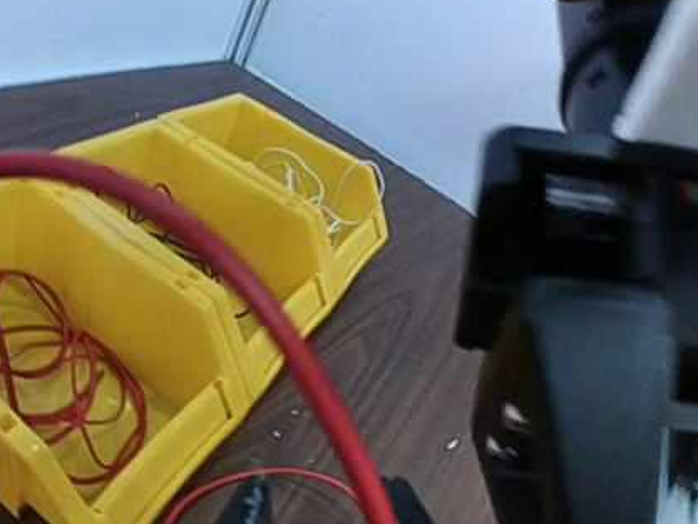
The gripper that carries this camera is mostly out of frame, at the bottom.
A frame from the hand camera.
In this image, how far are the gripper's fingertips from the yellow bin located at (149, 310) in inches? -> 7.9 in
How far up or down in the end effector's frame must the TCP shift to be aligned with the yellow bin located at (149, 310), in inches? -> down by 2.9 in
